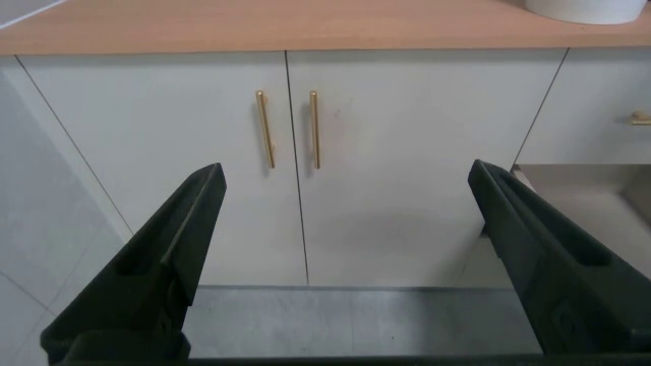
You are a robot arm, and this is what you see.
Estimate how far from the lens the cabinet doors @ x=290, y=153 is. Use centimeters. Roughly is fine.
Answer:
61 cm
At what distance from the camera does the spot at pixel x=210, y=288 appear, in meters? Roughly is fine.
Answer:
1.04 m
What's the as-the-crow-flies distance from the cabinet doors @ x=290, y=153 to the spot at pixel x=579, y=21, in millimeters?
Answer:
482 mm
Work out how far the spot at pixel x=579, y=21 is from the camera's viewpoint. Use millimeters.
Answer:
468 mm
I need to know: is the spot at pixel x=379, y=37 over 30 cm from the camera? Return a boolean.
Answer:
true
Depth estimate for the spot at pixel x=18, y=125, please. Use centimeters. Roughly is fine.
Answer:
55 cm
